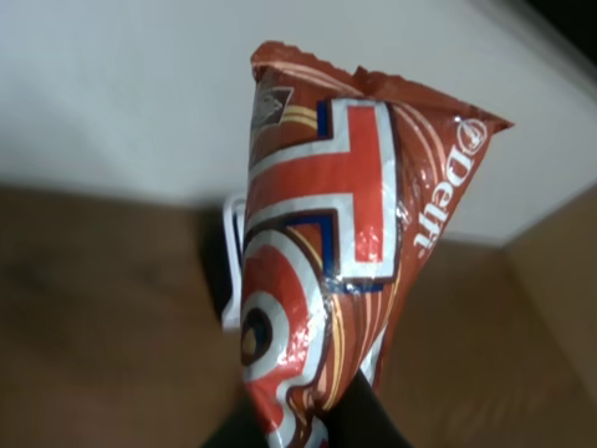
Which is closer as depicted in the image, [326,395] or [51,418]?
[326,395]

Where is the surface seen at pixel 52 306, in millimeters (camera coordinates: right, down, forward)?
(-222, 75, 368)

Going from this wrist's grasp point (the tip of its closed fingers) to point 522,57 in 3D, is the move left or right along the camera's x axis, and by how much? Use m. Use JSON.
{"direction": "right", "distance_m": 0.262}

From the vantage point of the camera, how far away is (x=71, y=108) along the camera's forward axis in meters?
0.367

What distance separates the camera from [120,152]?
0.425 metres

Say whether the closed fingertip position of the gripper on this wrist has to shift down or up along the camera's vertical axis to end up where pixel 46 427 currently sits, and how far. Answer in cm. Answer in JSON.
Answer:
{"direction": "down", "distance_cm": 12.6}

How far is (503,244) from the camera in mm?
1024

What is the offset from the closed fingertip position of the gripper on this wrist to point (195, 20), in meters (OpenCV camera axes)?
(-0.085, -0.200, 0.236)

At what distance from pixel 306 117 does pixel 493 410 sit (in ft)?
2.340

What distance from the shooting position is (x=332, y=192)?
0.069m

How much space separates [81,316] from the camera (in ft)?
1.239

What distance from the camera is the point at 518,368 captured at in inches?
29.27

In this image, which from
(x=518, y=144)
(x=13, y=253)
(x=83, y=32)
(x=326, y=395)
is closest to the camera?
(x=326, y=395)

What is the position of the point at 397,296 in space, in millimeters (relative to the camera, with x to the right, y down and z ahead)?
(18, 13, 71)

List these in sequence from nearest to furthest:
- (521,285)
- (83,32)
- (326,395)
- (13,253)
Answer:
(326,395)
(83,32)
(13,253)
(521,285)

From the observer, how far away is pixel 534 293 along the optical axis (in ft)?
3.124

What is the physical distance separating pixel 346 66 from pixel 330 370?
0.390 metres

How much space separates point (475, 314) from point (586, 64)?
1.513 ft

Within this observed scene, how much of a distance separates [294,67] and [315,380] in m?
0.059

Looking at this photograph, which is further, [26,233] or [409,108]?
[26,233]

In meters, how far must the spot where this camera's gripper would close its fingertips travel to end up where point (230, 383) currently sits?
0.358

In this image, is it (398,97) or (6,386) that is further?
(6,386)

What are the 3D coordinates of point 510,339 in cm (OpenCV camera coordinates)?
(42.1, 22.8, 78.7)

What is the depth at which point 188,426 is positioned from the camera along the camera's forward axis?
1.231ft

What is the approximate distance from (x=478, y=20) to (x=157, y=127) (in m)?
0.343

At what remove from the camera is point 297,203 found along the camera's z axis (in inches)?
2.74

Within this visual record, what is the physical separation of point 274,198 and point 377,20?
36.2 cm
